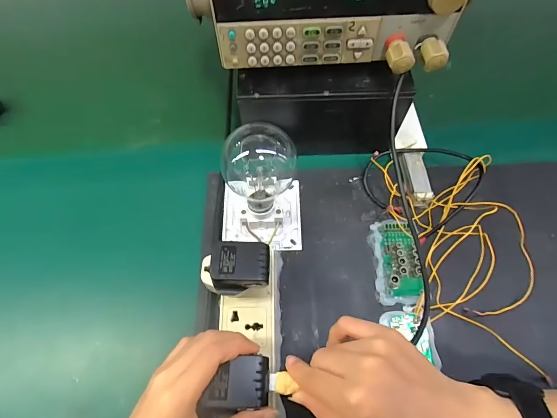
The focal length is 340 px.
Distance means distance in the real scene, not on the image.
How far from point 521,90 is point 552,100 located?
86 millimetres

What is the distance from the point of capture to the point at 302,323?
0.342 m

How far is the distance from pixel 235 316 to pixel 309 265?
9.7 cm

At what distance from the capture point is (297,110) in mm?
438

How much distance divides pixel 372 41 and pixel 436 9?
0.055 metres

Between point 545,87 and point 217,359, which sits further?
point 545,87

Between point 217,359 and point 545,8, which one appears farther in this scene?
point 545,8

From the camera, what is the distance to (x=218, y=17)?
0.287m

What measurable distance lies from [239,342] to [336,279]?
14.0 cm

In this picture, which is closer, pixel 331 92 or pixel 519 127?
pixel 331 92

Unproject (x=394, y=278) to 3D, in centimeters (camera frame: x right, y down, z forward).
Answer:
(11.7, 7.0, 34.2)

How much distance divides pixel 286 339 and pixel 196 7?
1.060 ft

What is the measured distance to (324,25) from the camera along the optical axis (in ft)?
0.969

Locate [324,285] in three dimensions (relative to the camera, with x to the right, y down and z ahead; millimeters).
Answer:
(48, 81, 356)

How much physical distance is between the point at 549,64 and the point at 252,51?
720 millimetres

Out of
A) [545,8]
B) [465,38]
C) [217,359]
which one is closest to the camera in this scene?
[217,359]

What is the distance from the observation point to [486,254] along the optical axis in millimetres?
324

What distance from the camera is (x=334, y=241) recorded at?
0.378 m

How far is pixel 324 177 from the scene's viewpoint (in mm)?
415

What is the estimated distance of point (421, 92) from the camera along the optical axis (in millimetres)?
1026

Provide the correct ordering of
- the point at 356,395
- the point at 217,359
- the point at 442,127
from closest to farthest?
the point at 356,395 → the point at 217,359 → the point at 442,127

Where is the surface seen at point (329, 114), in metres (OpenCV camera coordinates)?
(0.067, -0.123, 0.439)

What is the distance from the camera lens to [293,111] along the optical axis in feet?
1.439
